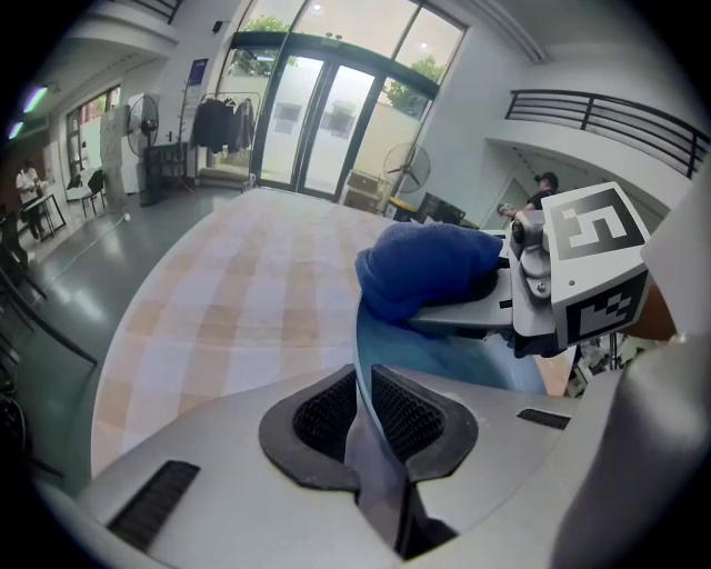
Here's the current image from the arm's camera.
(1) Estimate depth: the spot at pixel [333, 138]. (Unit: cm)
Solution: About 228.3cm.
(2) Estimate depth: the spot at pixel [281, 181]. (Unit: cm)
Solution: About 261.2cm.
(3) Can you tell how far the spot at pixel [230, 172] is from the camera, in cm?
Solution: About 206.6cm.
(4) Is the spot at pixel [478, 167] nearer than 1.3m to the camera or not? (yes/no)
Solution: No.
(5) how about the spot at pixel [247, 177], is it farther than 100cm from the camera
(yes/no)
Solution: Yes.
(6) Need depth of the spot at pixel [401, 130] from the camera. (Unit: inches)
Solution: About 90.8in.
